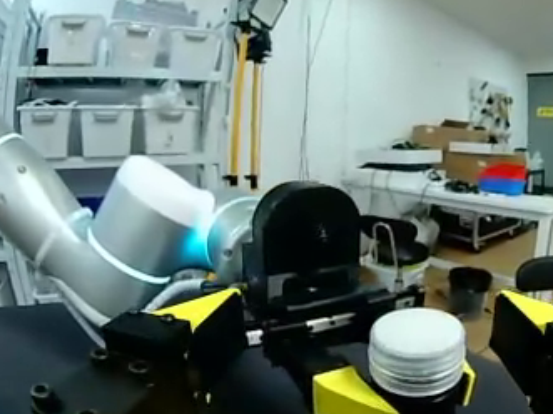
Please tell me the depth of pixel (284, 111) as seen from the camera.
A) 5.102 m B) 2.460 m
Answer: B)
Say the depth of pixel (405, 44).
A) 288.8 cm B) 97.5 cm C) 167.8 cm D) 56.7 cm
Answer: A)
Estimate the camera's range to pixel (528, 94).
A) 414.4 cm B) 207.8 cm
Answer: A)
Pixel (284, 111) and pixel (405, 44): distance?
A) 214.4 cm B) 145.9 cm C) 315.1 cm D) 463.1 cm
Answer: B)
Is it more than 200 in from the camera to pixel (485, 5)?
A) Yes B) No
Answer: B)
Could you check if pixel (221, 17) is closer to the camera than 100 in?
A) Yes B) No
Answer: A)
